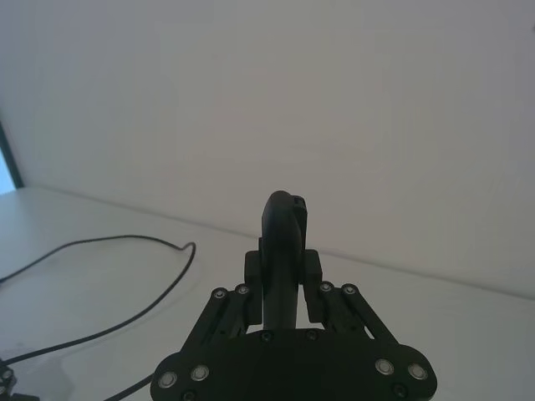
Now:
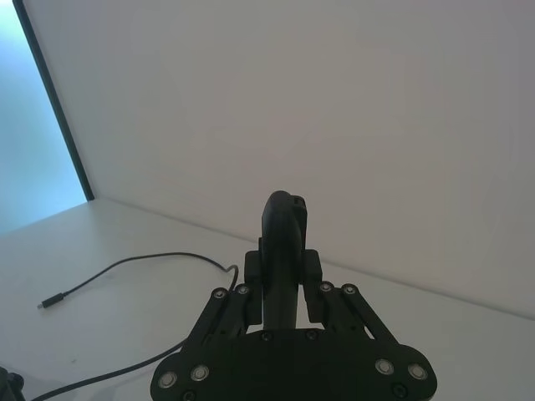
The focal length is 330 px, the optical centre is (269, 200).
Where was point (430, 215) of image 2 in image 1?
[372, 192]
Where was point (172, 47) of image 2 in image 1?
[125, 25]
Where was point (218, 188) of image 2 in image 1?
[170, 172]
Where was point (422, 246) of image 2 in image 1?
[364, 222]
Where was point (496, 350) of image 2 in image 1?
[425, 303]
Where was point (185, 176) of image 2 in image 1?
[134, 160]
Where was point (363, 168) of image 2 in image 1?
[313, 150]
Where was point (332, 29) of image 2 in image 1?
[289, 19]
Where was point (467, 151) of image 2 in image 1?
[403, 135]
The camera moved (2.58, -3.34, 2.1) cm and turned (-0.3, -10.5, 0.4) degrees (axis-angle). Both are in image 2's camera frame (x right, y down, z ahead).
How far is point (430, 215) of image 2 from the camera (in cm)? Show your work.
Match in image 1: (372, 192)
Lens distortion: small
Without the rotation = (372, 192) rotated by (0.3, 10.5, -0.4) degrees = (443, 189)
Disparity in y = 189 − 215 = -26 px
Pixels from centre = 189 − 200 = -11 px
Depth = (focal length × move down − pixels from centre × move ahead) ÷ disparity = (330 × (-3.34) − (-11) × 2.1) ÷ (-26) = (-1102.2 − (-23.1)) ÷ (-26) = -1079.1 ÷ (-26) = 41.5 cm
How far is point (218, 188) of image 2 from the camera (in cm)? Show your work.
Match in image 1: (170, 172)
Lens distortion: small
Without the rotation = (170, 172) rotated by (0.3, 10.5, -0.4) degrees = (233, 172)
Disparity in y = 172 − 188 = -16 px
Pixels from centre = 172 − 200 = -28 px
Depth = (focal length × move down − pixels from centre × move ahead) ÷ disparity = (330 × (-3.34) − (-28) × 2.1) ÷ (-16) = (-1102.2 − (-58.8)) ÷ (-16) = -1043.4 ÷ (-16) = 65.2 cm
